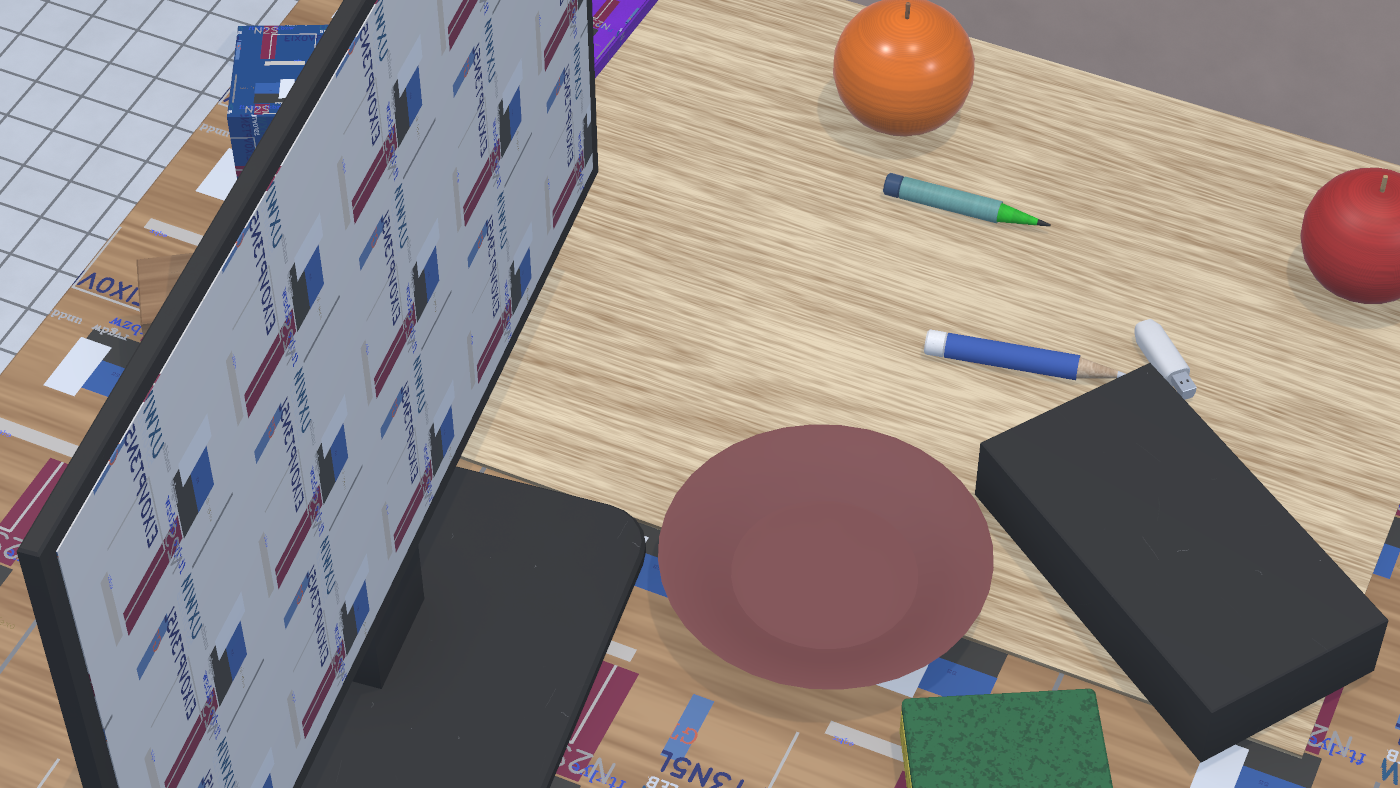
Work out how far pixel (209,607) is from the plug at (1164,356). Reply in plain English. It's about 59 cm.
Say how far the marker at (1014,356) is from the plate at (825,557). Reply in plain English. Estimated: 16 cm.
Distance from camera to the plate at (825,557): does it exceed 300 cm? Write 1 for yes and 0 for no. 0
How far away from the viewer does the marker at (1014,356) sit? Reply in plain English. 152 cm.
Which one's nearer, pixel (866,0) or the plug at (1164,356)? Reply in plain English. The plug at (1164,356) is nearer.
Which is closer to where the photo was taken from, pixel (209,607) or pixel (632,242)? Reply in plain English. Going with pixel (209,607).
